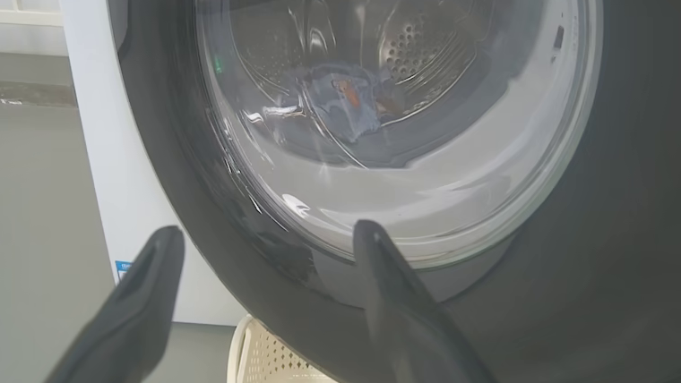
- measured depth of the spot at pixel x=111, y=98 (millimeters): 437
- the spot at pixel x=54, y=172 camera distance (millimeters): 925
- depth reading for the spot at pixel x=86, y=285 (millimeters): 676
